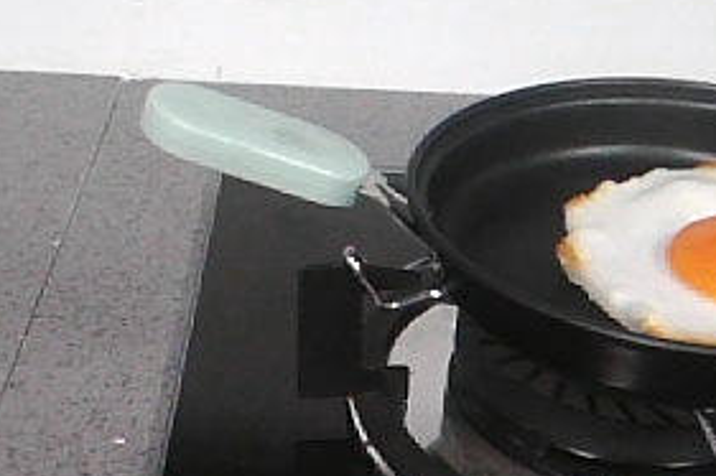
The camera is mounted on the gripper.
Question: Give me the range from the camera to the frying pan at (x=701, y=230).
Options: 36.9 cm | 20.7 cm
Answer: 36.9 cm

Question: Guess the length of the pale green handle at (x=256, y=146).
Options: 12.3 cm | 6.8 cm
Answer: 6.8 cm

